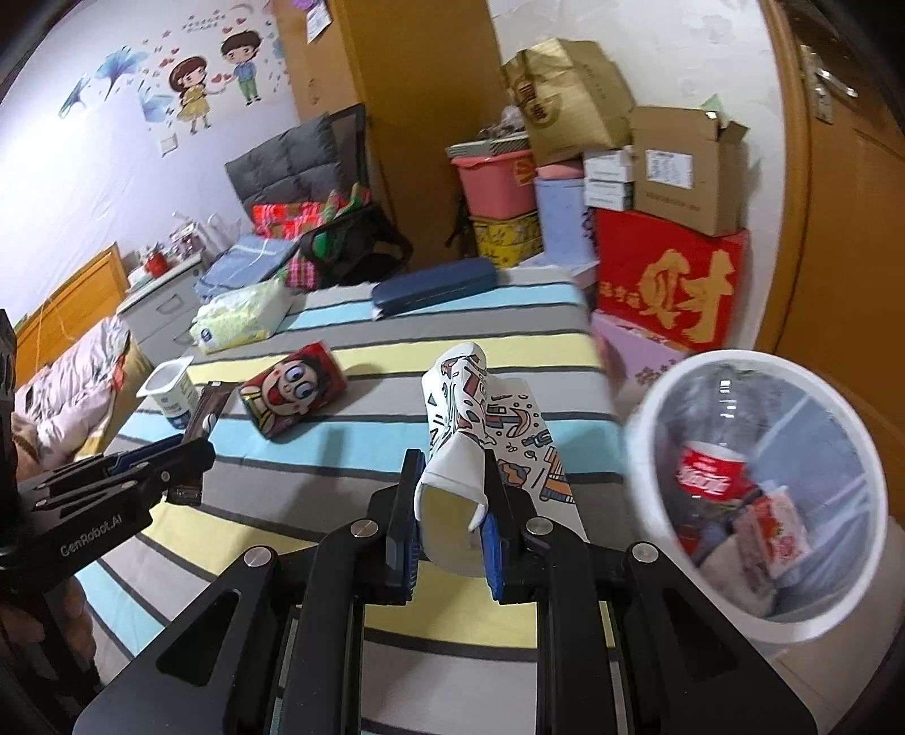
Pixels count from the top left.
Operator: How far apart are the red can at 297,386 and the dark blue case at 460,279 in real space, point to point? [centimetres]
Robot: 21.6 cm
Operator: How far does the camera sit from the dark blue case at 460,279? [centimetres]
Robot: 38.0 cm
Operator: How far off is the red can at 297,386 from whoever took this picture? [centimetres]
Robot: 25.2 cm
